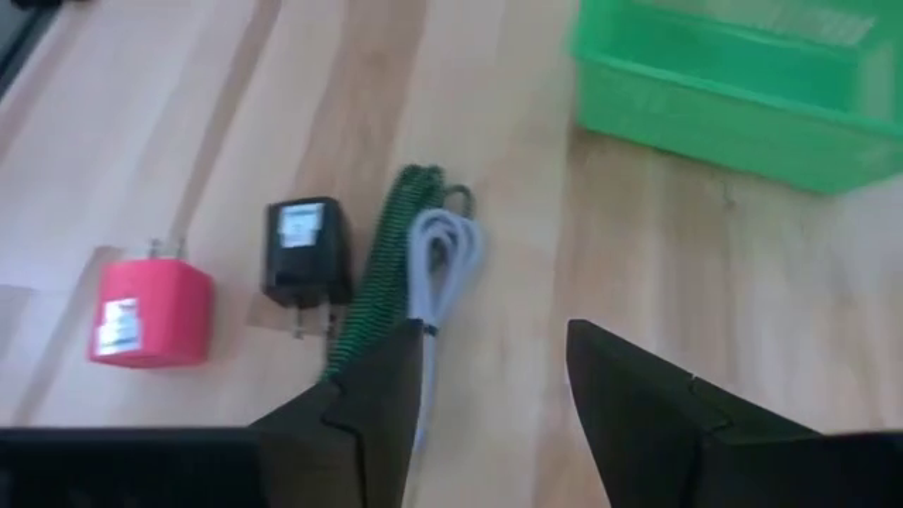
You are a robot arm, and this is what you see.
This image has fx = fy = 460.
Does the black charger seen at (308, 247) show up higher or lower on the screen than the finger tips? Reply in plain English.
The black charger seen at (308, 247) is higher in the image.
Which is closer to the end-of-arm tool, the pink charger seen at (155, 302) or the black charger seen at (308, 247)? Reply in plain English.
Closer one's the black charger.
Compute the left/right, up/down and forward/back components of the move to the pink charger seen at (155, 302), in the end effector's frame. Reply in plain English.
Move the gripper 12.7 cm to the left, 2.3 cm down and 6.4 cm forward.
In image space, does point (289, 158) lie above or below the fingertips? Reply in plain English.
In the photo, point (289, 158) is above the fingertips.
